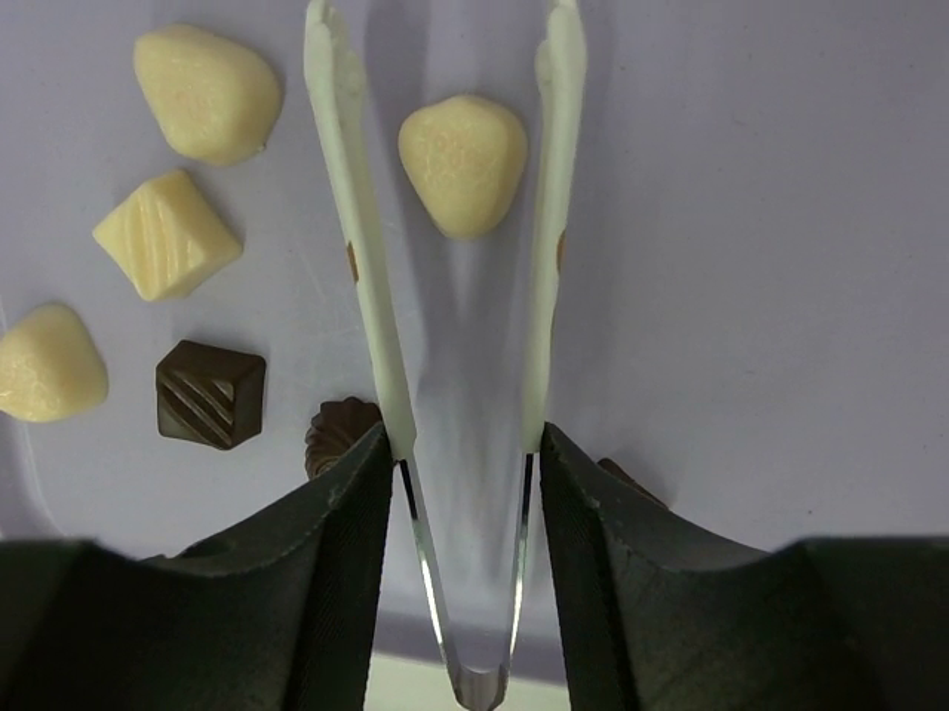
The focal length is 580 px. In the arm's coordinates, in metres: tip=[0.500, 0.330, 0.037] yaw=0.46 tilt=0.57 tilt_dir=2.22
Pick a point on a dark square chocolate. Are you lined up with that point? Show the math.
Dark square chocolate: pixel (209, 385)
Where the gripper would land: (473, 409)
Offset right in the picture ≈ -0.071 m
Offset up in the picture ≈ 0.010 m
Picture right, in the arm's axes = (cos(yaw), sin(yaw)) = (cos(0.46), sin(0.46)) = (0.896, 0.444)
Picture up, in the arm's axes = (-sin(yaw), cos(yaw)) = (-0.444, 0.896)
Move = offset right × picture right + offset up × picture up = -0.071 × (0.896, 0.444) + 0.010 × (-0.444, 0.896) = (-0.068, -0.023) m
Goal = tip + move = (0.500, 0.330) + (-0.068, -0.023) = (0.432, 0.307) m
Distance to move = √((-0.068)² + (-0.023)²) = 0.072 m
Lined up (within 0.02 m)? 0.072 ≥ 0.02, so no
